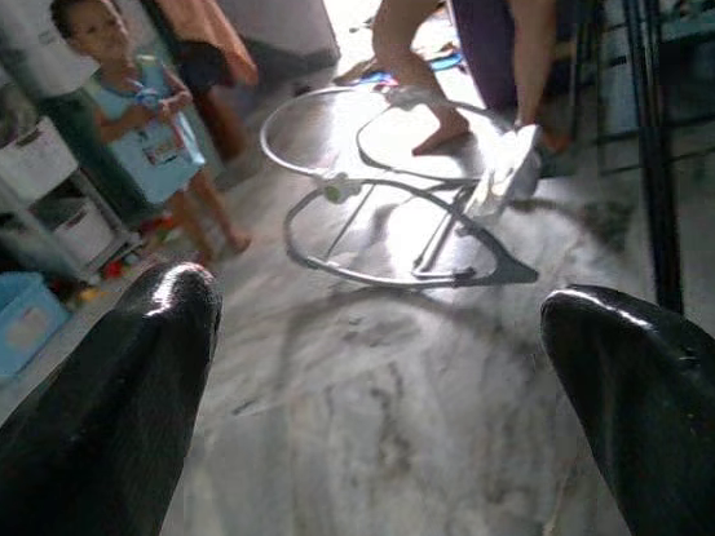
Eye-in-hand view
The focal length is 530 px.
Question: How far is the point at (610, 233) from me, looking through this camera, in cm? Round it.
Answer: Its depth is about 109 centimetres.

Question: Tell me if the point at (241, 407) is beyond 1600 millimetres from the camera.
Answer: no

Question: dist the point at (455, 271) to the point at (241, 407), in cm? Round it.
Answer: It's about 52 centimetres.

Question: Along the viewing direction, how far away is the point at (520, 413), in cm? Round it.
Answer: 85 centimetres.

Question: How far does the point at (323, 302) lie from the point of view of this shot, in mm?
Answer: 1202 millimetres or so.

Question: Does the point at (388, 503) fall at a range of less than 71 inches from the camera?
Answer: yes

